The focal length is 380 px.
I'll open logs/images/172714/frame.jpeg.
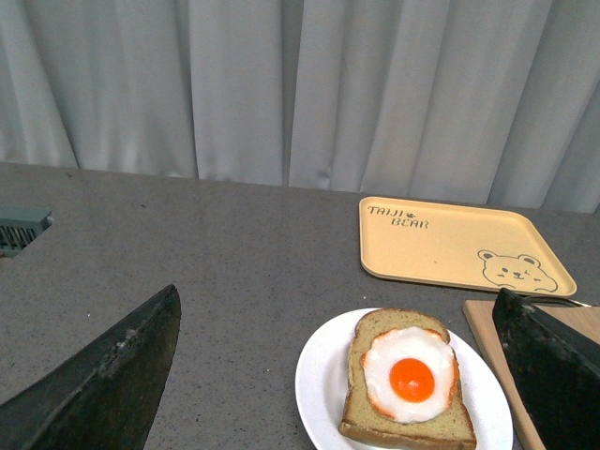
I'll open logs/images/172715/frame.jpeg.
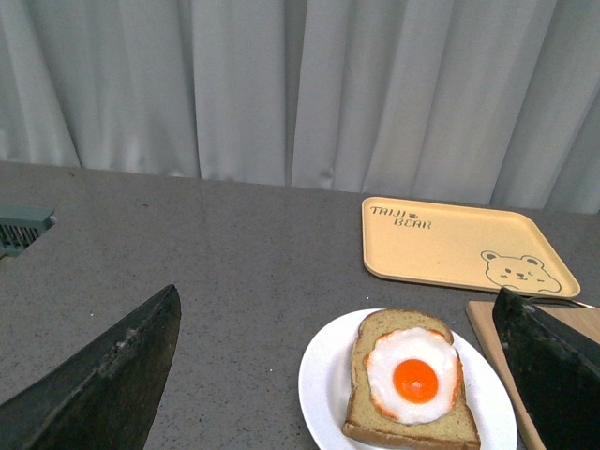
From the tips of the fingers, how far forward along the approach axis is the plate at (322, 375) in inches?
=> 6.6 inches
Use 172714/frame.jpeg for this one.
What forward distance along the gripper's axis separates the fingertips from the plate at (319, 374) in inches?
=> 6.6 inches
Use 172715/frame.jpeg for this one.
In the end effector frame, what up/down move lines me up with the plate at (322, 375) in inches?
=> Down by 9.4 inches
